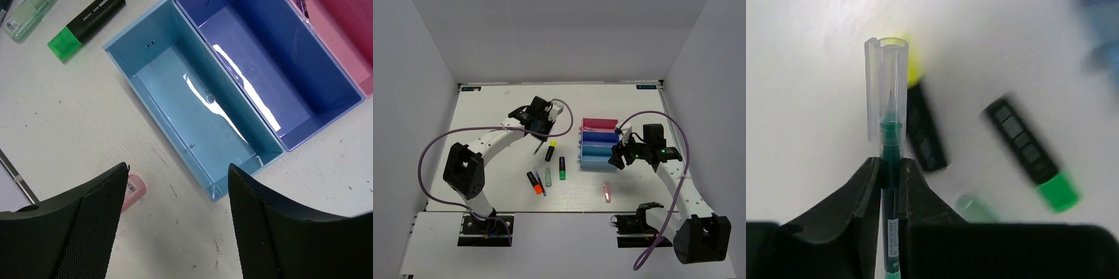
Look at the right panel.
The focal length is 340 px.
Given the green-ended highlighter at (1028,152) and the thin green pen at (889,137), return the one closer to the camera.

the thin green pen

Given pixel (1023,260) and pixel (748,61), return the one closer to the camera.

pixel (1023,260)

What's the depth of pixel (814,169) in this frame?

0.273 metres

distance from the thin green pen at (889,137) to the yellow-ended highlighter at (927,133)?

0.125 metres

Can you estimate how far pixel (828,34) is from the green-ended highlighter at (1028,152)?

0.174 metres

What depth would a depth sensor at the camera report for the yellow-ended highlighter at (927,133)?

0.257 metres

